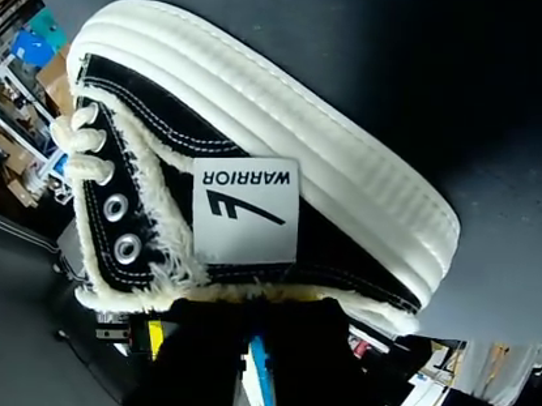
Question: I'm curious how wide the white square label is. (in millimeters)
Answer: about 34 millimeters

